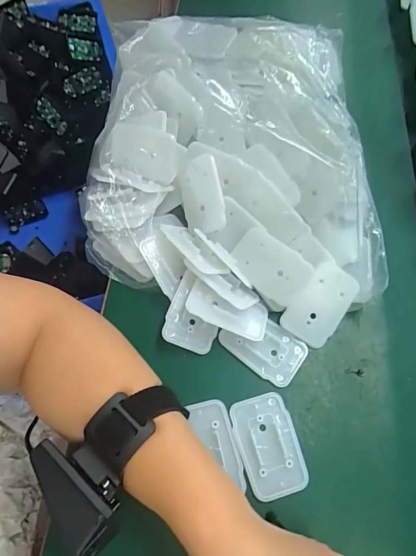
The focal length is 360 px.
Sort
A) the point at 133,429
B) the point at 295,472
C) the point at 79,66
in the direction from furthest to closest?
the point at 79,66 → the point at 295,472 → the point at 133,429

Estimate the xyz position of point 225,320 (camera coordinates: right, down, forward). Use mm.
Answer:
(14, 35, 297)

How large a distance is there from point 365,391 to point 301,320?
76 millimetres

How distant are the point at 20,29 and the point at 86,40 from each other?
9.7cm

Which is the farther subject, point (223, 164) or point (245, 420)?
point (223, 164)

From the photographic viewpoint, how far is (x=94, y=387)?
23.2 cm

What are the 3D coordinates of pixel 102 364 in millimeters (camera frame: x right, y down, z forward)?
(-70, 58, 241)

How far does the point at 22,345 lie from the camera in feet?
0.791

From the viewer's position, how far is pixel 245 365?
30.1 centimetres

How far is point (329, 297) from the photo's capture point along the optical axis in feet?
1.000

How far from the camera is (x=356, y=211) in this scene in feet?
1.018

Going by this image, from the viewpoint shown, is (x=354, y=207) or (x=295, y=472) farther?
(x=354, y=207)

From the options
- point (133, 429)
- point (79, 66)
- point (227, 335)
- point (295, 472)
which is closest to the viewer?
point (133, 429)

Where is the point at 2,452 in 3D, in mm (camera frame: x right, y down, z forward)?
(-201, 170, 355)

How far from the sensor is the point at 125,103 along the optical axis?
13.39 inches

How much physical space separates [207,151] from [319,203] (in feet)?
0.358

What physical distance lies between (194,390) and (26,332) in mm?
132

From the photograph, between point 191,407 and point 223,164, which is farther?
point 223,164

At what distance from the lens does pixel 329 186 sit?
311mm

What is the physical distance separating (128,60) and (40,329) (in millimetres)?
305

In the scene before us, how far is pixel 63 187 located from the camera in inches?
24.31

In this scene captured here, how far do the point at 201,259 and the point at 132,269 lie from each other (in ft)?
0.208

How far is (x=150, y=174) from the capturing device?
0.340 m
